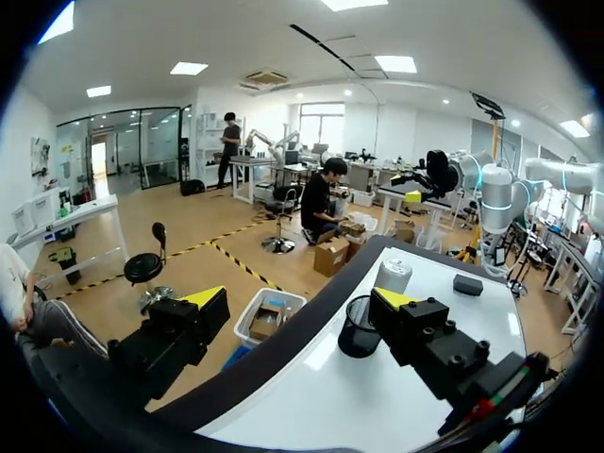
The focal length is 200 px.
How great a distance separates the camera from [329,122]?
539.7cm

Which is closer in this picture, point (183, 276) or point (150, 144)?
point (183, 276)

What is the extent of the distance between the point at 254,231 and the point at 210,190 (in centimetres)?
254.6

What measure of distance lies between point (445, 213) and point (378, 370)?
4.539 metres

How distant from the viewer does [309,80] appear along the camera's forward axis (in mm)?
3689

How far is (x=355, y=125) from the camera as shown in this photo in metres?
4.929

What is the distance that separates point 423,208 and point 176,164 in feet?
22.040

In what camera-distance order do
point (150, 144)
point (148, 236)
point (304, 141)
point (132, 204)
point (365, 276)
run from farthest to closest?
point (304, 141), point (150, 144), point (132, 204), point (148, 236), point (365, 276)

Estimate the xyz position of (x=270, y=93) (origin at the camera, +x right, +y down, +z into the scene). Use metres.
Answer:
(-0.841, -3.465, 4.632)

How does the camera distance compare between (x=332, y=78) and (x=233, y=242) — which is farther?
(x=332, y=78)

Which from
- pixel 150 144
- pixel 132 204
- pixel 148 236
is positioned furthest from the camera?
pixel 150 144

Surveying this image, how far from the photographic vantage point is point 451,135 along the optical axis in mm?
3438

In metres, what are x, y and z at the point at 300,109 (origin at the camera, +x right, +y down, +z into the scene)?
(-0.019, -3.656, 5.828)

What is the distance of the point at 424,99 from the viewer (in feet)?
10.381

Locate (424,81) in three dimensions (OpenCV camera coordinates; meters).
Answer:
(2.216, -2.504, 2.422)

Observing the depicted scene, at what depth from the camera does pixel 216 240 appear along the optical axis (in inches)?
88.63

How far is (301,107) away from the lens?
580.5 cm

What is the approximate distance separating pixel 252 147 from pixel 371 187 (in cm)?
251.4

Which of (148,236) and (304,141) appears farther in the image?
(304,141)

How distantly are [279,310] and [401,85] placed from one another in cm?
415.8

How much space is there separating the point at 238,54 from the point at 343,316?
12.252 feet

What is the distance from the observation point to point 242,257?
197.9 centimetres

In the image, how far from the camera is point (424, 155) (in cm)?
404.0
